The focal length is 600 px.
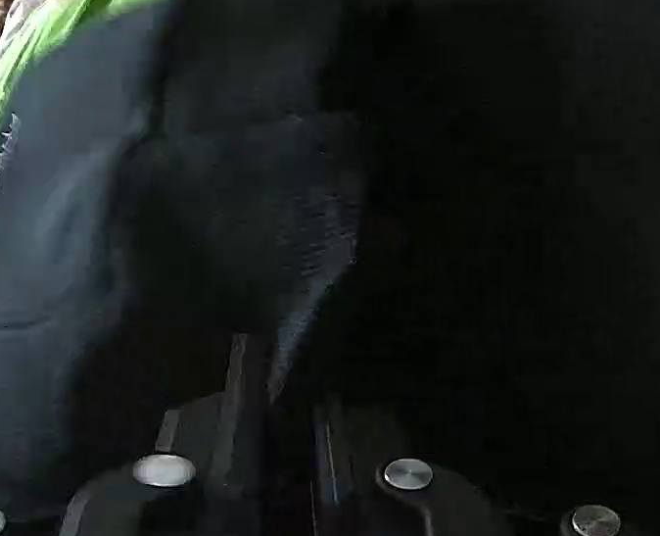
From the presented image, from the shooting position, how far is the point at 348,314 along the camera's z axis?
129 mm

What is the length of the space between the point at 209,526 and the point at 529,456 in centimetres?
6.6

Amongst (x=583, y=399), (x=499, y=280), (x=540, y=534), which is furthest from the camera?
(x=499, y=280)

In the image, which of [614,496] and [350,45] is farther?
[350,45]

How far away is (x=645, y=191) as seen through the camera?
0.115 meters

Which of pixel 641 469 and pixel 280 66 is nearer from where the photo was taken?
pixel 641 469

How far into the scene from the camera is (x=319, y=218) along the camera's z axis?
0.132 meters

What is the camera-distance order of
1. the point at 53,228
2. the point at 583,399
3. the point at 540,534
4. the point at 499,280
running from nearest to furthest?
1. the point at 540,534
2. the point at 583,399
3. the point at 499,280
4. the point at 53,228

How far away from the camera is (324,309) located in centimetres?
12.5

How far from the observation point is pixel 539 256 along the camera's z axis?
0.126 metres

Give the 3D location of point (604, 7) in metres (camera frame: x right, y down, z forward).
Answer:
(0.073, -0.065, 0.135)

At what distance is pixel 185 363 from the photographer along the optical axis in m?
0.133

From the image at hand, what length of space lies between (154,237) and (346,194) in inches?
1.82

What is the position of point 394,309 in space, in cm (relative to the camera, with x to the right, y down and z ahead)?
(1.5, 1.0, 13.9)

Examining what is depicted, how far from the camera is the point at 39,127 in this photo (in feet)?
0.652

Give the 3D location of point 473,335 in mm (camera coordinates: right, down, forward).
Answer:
(31, 15, 129)

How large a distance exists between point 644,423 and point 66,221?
5.86 inches

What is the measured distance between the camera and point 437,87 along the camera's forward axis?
160 mm

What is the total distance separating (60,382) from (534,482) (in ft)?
0.349

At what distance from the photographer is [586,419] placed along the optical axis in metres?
0.108

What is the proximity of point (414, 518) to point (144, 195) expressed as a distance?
0.326ft

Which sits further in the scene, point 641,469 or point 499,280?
point 499,280

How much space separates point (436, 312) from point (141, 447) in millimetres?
73
